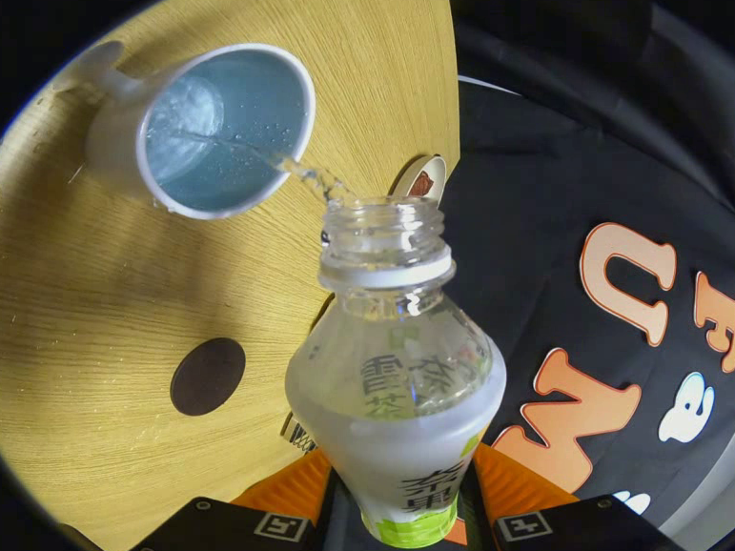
| the dark round coaster at <208, 377> camera range | 0.32 metres |
| the spot at pixel <252, 164> depth | 0.16 metres |
| the dark round coaster at <208, 377> / the spot at pixel <252, 164> distance | 0.29 metres |
| the spot at pixel <396, 155> to the spot at pixel <319, 501> depth separation | 0.39 metres |
| the spot at pixel <507, 108> z distance from camera | 0.81 metres |
| the spot at pixel <225, 459> depth value | 0.40 metres |
